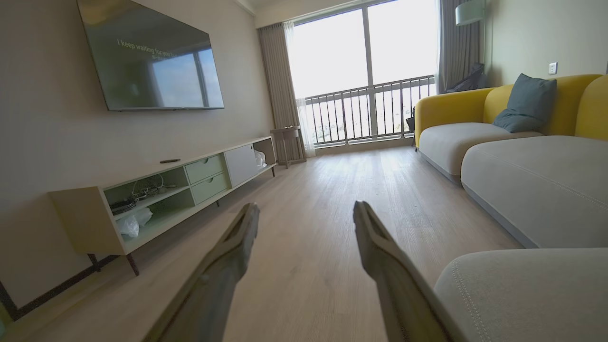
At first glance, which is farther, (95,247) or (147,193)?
(147,193)

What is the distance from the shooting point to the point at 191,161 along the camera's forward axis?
1.541 metres

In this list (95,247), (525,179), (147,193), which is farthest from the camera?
(147,193)

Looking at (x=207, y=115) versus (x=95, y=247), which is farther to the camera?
(x=207, y=115)

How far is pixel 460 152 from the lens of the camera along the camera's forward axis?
1.463 metres

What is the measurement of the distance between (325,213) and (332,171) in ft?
3.408

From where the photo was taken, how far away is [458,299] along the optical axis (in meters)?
0.396

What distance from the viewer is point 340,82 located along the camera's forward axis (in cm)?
345.6

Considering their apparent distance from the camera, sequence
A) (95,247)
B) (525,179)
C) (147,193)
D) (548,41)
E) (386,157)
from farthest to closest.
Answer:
(386,157), (548,41), (147,193), (95,247), (525,179)

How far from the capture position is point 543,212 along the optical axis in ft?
2.463

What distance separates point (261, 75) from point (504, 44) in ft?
9.154

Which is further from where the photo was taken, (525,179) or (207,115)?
(207,115)

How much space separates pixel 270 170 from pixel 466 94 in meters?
2.259

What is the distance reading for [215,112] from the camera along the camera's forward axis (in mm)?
2341

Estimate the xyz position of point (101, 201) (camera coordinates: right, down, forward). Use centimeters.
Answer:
(-87.9, 13.4, 100.0)

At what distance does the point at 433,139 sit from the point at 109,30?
7.807 ft

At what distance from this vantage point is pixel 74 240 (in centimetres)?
115.4

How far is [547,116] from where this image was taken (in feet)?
4.099

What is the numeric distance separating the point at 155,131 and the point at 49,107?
609mm

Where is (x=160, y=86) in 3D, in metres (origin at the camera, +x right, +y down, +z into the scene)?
(-1.033, -0.607, 1.678)

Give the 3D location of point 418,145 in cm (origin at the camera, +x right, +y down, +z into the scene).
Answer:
(120.9, -26.4, 246.9)

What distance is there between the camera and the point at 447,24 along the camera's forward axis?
2.765 m

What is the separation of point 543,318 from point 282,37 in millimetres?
3678
